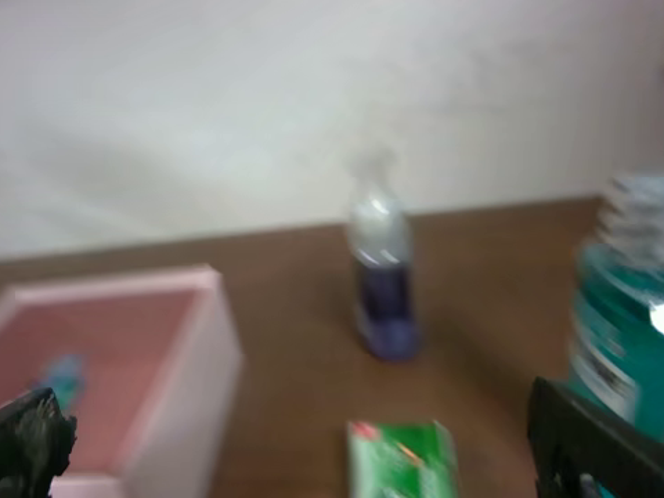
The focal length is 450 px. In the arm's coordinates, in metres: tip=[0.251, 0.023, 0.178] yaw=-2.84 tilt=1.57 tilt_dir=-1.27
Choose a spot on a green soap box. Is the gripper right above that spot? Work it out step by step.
Green soap box: at (401, 454)
Spot straight below the gripper: below the picture
Error right in the picture: about 0.042 m
Error up in the picture: about 0.109 m
Picture right, in the arm's axes = (cos(yaw), sin(yaw)) = (cos(-2.84), sin(-2.84)) = (-0.955, -0.297)
Picture up, in the arm's axes = (-sin(yaw), cos(yaw)) = (0.297, -0.955)
Move = error right * picture right + error up * picture up = 0.042 * (-0.955, -0.297) + 0.109 * (0.297, -0.955) = (-0.008, -0.117) m
Goal = tip + move = (0.251, 0.023) + (-0.008, -0.117) = (0.243, -0.094) m
Distance to move = sqrt((-0.008)^2 + (-0.117)^2) = 0.117 m
Lined up (within 0.02 m)? 0.117 >= 0.02, so no
